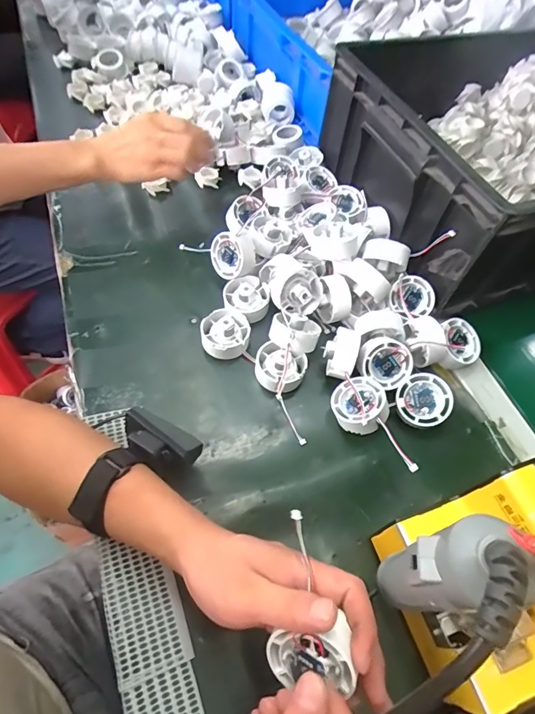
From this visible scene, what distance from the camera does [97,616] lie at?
0.48m

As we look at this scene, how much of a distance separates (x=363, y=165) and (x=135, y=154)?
298mm

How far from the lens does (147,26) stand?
76.9 cm

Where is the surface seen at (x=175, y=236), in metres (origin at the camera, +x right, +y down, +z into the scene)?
(-0.138, -0.181, 0.628)

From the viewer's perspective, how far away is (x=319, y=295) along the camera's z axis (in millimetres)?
478

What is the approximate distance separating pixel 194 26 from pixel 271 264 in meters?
0.61

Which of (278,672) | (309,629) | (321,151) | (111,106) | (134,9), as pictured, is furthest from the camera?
(134,9)

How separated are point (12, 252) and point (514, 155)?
2.881ft

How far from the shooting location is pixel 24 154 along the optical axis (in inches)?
18.15

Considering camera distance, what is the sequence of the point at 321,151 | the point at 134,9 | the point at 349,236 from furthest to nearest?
the point at 134,9, the point at 321,151, the point at 349,236

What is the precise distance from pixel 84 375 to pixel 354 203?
415mm

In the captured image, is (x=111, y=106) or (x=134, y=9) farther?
(x=134, y=9)

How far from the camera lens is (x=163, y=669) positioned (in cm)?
31.4

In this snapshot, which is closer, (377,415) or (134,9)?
(377,415)

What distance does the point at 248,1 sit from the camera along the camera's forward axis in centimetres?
76.8

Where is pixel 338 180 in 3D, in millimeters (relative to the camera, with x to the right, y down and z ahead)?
(103, -256, 602)

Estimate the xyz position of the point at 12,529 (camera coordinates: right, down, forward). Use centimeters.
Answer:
(-63.5, 42.9, 103.5)

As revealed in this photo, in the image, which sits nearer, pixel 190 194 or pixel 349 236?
pixel 349 236

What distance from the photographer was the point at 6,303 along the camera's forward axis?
2.859ft

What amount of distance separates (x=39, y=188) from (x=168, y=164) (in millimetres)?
159

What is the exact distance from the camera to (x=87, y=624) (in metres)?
0.47

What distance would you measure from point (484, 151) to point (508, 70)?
162 mm

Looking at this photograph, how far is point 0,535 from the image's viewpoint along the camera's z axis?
1.02 metres
